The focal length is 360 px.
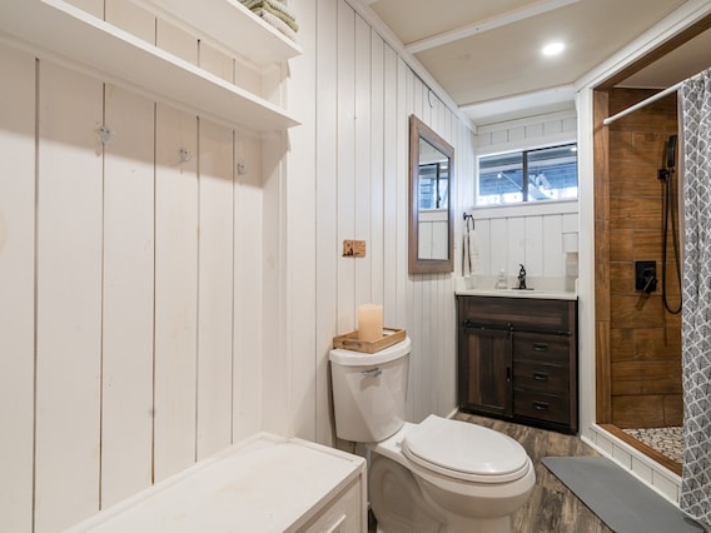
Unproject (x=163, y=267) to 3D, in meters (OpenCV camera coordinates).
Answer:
(-0.52, 0.00, 1.01)

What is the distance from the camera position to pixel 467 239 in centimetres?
303

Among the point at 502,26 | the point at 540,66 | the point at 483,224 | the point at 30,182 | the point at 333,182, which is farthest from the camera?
the point at 483,224

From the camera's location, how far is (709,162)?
5.18 ft

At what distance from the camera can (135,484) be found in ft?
3.08

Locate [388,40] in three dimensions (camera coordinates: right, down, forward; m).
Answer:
(0.18, -1.18, 1.90)

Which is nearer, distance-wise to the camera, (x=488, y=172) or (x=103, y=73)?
(x=103, y=73)

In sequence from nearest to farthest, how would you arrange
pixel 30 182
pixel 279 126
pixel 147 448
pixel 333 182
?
1. pixel 30 182
2. pixel 147 448
3. pixel 279 126
4. pixel 333 182

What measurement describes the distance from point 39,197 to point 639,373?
318 cm

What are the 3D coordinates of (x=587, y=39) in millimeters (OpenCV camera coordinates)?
(1283, -1254, 1978)

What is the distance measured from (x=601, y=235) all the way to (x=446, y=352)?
1307 mm

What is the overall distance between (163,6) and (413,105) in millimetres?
1527

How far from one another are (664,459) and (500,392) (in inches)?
38.5

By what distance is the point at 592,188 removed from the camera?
2394 mm

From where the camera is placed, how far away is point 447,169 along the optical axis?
265cm

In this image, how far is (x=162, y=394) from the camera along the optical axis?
3.28ft

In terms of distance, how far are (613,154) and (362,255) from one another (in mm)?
1994

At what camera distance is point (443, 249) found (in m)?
2.60

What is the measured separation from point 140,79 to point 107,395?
0.78 metres

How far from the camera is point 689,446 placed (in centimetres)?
162

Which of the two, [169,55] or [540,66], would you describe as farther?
[540,66]

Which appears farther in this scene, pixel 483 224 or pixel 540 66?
pixel 483 224

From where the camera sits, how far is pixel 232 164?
3.95 ft
